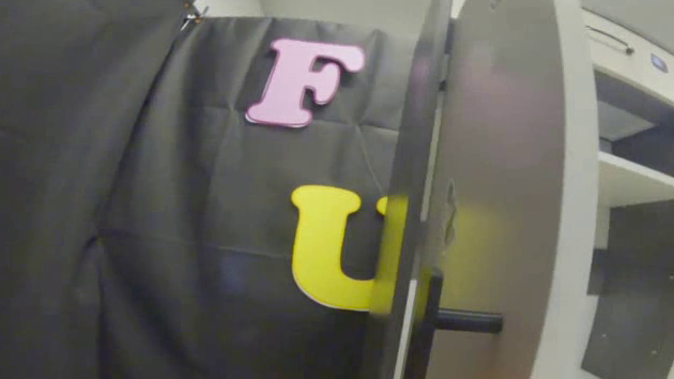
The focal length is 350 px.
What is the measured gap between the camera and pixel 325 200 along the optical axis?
27.00 inches

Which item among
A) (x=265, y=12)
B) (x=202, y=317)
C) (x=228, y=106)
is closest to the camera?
(x=202, y=317)

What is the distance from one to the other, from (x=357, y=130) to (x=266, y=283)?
414 millimetres

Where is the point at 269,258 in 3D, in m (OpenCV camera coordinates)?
(-0.141, 0.155, 0.673)

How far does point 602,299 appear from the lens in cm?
40.1

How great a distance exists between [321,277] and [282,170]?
10.45 inches

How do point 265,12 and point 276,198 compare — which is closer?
point 276,198

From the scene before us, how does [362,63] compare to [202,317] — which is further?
[362,63]

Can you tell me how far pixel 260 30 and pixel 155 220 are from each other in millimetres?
623

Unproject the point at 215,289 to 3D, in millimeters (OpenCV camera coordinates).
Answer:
(-263, 227, 660)

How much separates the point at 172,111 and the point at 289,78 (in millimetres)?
311

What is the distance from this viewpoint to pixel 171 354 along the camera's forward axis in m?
0.629

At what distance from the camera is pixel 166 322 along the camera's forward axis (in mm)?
647

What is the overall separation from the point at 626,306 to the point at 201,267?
0.788 m

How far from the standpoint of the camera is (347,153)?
731 mm

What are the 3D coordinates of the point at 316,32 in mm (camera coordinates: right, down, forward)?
(-77, -497, 866)

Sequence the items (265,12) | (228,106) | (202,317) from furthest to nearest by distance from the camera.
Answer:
(265,12) > (228,106) > (202,317)

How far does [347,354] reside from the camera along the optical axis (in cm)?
62.2

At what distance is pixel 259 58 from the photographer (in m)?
0.823

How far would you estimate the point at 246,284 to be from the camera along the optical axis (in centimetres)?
66.0

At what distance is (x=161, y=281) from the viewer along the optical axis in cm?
67.1

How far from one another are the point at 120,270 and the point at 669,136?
109.8 centimetres
